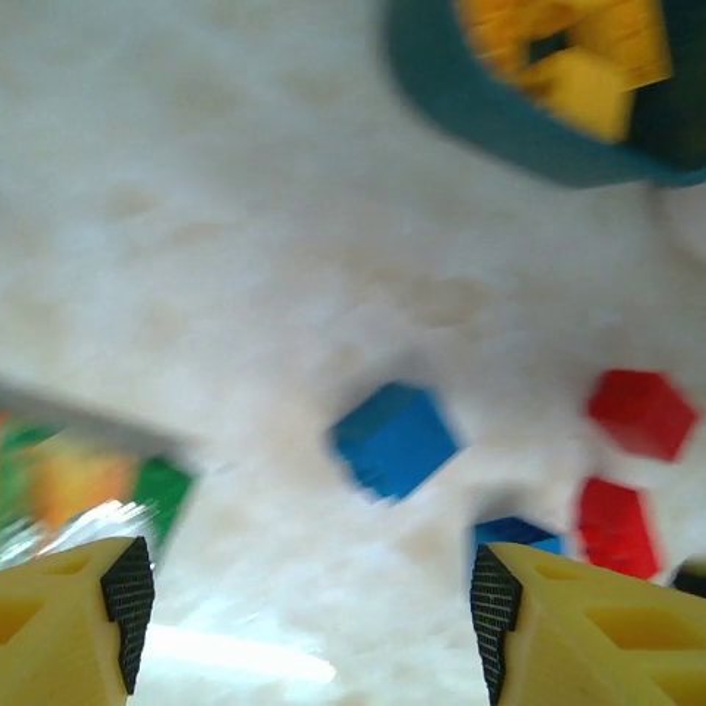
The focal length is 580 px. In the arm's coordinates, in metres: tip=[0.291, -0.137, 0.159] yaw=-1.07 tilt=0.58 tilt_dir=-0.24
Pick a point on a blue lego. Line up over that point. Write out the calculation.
Blue lego: pixel (394, 440)
Where the gripper would land: (160, 431)
Gap right in the picture ≈ 0.086 m
Gap up in the picture ≈ -0.004 m
Picture right, in the arm's axes = (cos(yaw), sin(yaw)) = (cos(-1.07), sin(-1.07)) = (0.480, -0.877)
Picture up, in the arm's axes = (-sin(yaw), cos(yaw)) = (0.877, 0.480)
Move = gap right × picture right + gap up × picture up = 0.086 × (0.480, -0.877) + (-0.004) × (0.877, 0.480) = (0.038, -0.077) m
Goal = tip + move = (0.291, -0.137) + (0.038, -0.077) = (0.329, -0.214) m
Length of the move = √(0.038² + (-0.077)²) = 0.086 m
Lined up before the move (within 0.02 m)? 0.086 ≥ 0.02, so no
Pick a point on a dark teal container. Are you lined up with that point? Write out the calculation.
Dark teal container: pixel (692, 118)
Where the gripper would land: (160, 431)
Gap right in the picture ≈ 0.229 m
Gap up in the picture ≈ 0.139 m
Picture right, in the arm's axes = (cos(yaw), sin(yaw)) = (cos(-1.07), sin(-1.07)) = (0.480, -0.877)
Picture up, in the arm's axes = (-sin(yaw), cos(yaw)) = (0.877, 0.480)
Move = gap right × picture right + gap up × picture up = 0.229 × (0.480, -0.877) + 0.139 × (0.877, 0.480) = (0.232, -0.134) m
Goal = tip + move = (0.291, -0.137) + (0.232, -0.134) = (0.523, -0.271) m
Length of the move = √(0.232² + (-0.134)²) = 0.268 m
Lined up (within 0.02 m)? 0.268 ≥ 0.02, so no
